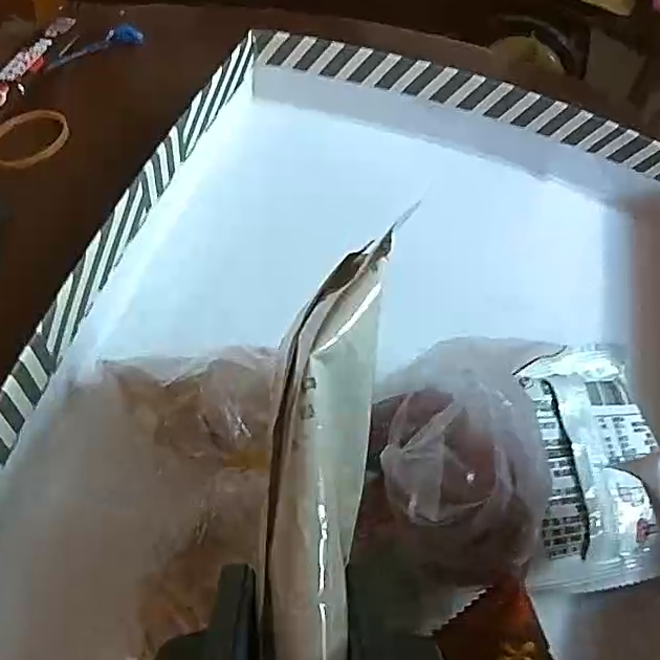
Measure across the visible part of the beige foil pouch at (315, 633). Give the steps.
Real size: about 1.3 cm
Edge pixels: (261, 630), (347, 635)
Apparent size = sqrt((347 - 261)^2 + (635 - 630)^2) = 86 px
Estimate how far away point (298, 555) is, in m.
0.098
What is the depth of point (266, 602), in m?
0.100
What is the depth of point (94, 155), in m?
0.264
